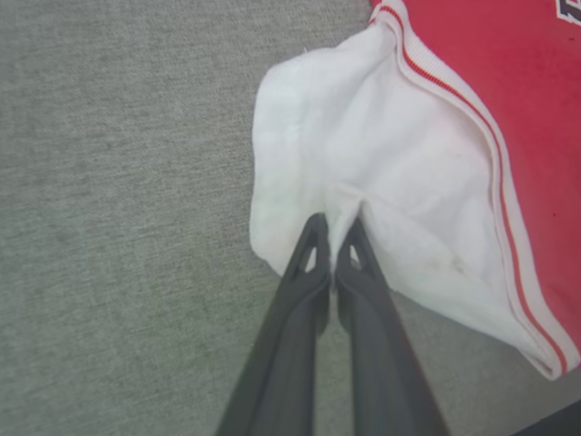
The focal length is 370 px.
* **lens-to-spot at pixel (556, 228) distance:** 14 cm
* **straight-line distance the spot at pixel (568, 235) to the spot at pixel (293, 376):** 14 cm
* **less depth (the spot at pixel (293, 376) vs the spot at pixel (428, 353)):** the spot at pixel (293, 376)
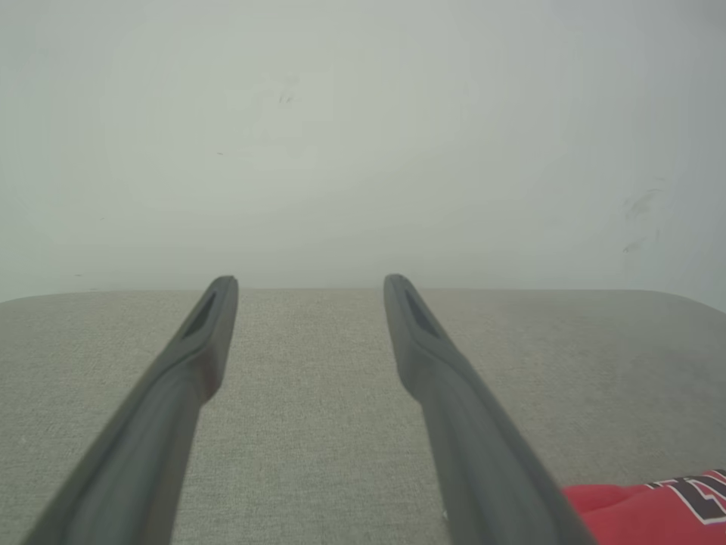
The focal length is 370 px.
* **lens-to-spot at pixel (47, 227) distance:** 59 cm
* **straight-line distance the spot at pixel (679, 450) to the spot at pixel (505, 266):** 51 cm
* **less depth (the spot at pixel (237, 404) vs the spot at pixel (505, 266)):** the spot at pixel (237, 404)
